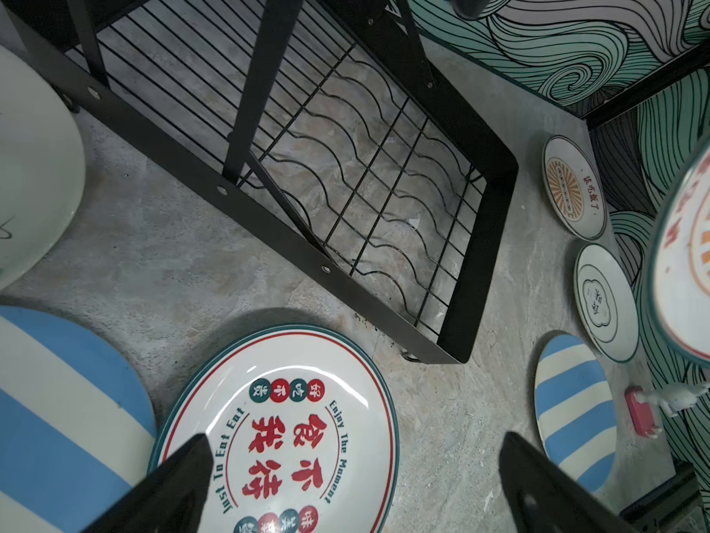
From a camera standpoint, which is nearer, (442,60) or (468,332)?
(468,332)

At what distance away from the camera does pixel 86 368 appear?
0.20 meters

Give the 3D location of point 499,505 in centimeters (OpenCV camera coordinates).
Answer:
(17.0, 26.1, 34.3)

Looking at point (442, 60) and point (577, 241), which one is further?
point (577, 241)

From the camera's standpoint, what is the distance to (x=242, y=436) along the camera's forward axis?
237 millimetres

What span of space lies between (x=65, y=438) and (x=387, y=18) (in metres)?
0.46

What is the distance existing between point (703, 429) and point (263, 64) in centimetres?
91.8

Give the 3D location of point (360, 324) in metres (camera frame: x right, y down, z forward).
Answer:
(0.005, 0.058, 0.313)

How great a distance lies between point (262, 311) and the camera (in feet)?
0.89

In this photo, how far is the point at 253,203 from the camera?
216 millimetres

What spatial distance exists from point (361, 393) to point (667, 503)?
631 mm

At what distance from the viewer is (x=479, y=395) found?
1.209ft

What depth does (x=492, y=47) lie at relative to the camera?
57.3cm

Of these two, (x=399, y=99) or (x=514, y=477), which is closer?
(x=514, y=477)

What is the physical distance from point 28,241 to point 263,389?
0.19m

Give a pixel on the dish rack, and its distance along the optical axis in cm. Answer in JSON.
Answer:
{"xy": [488, 231], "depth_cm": 36.5}

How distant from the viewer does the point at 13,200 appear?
0.20 metres

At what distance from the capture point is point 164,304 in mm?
238
